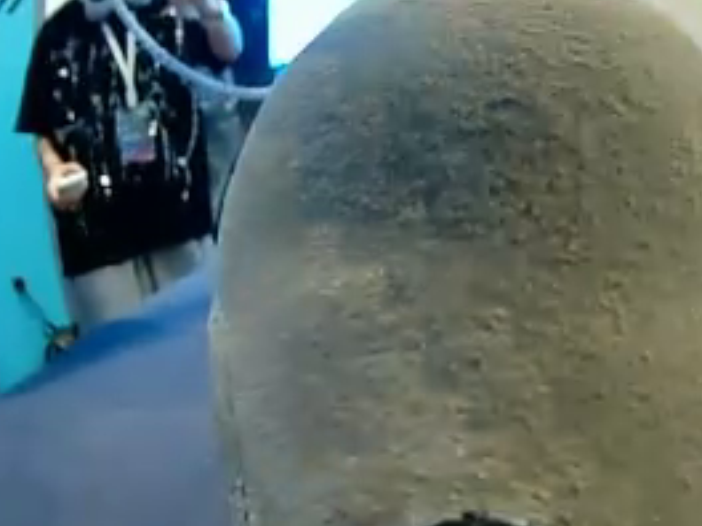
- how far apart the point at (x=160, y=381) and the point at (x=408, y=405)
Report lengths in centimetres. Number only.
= 29.8
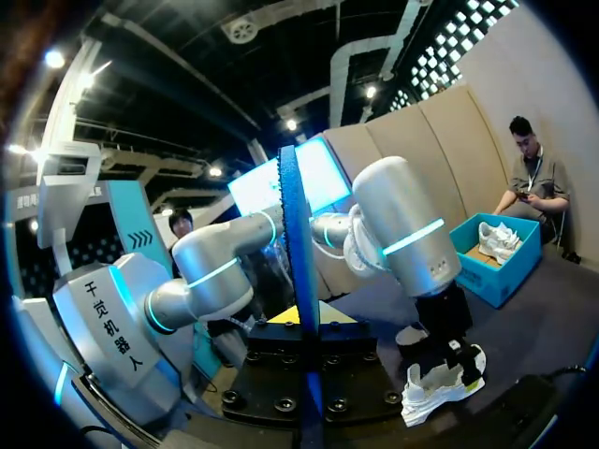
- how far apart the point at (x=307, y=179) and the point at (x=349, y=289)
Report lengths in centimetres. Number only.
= 136.3
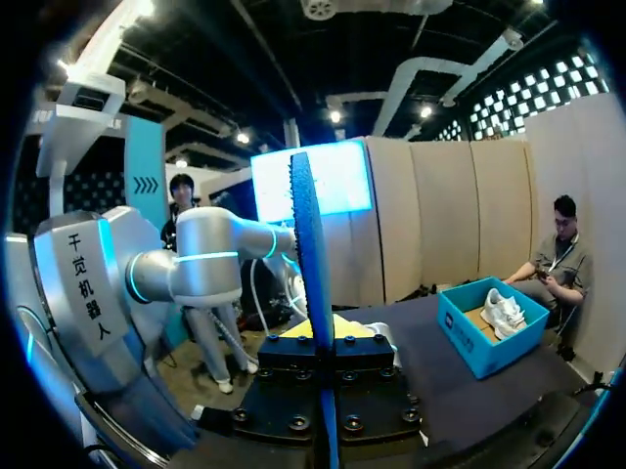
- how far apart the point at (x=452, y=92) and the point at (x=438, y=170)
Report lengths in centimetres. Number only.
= 350.3
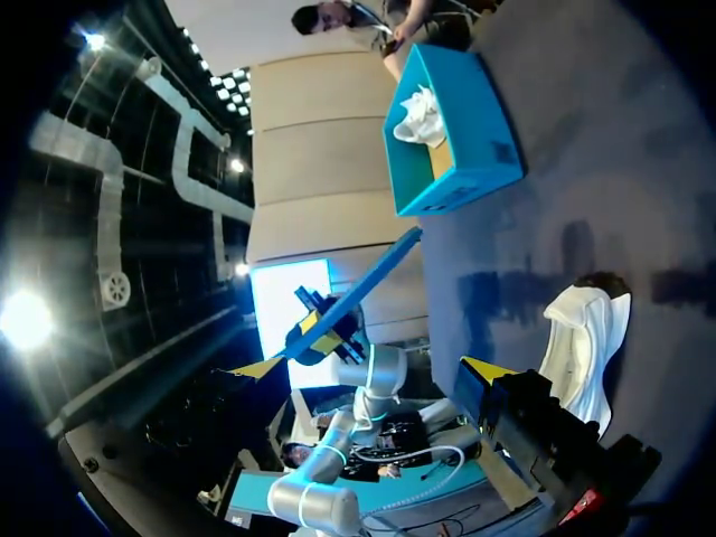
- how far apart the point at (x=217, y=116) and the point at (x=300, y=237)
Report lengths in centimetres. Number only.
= 466.7
